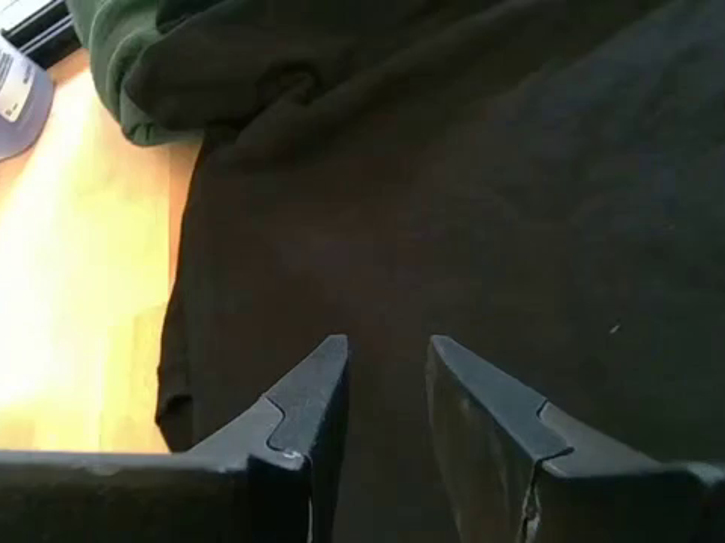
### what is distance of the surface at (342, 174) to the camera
0.246m

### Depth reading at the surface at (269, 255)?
0.239m

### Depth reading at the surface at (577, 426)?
0.068m

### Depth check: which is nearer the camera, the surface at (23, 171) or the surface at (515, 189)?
the surface at (515, 189)

